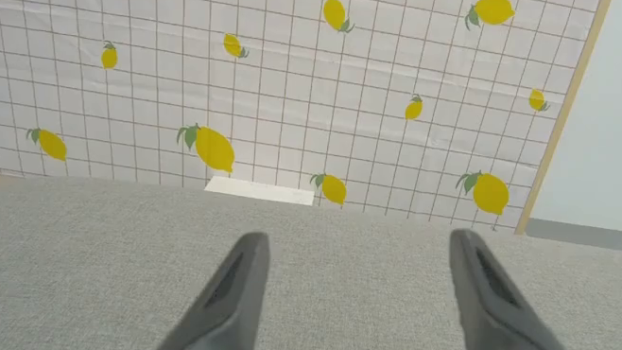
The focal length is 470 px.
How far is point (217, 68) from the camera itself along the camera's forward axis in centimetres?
91.6

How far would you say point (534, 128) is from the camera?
90.6 cm

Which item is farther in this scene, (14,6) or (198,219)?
(14,6)

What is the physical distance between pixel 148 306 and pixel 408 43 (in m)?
0.71

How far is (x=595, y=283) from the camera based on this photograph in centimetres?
39.2

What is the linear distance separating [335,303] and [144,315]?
12.7 cm

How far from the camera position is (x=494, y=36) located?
2.793 ft

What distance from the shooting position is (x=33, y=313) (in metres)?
0.29

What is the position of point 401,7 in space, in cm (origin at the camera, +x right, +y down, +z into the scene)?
(16.1, -30.0, 84.6)

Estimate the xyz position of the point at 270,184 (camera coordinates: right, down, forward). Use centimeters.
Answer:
(-8.6, 2.0, 100.1)

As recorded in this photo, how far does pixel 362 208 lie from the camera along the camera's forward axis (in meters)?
1.00

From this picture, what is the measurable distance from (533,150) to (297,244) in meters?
0.71

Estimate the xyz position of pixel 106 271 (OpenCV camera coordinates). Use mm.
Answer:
(-149, 70, 340)

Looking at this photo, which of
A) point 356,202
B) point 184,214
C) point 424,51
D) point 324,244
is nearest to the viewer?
point 324,244

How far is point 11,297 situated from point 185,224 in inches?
5.53

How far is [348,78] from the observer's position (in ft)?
2.96

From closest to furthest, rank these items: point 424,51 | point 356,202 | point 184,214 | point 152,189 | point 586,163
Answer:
point 184,214, point 152,189, point 424,51, point 356,202, point 586,163

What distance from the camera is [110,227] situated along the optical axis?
1.305 ft

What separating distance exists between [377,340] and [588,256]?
0.28 metres

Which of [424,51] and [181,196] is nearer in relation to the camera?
[181,196]

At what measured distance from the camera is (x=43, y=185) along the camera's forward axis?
465mm

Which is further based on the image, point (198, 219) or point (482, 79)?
point (482, 79)

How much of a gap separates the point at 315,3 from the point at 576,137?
683mm
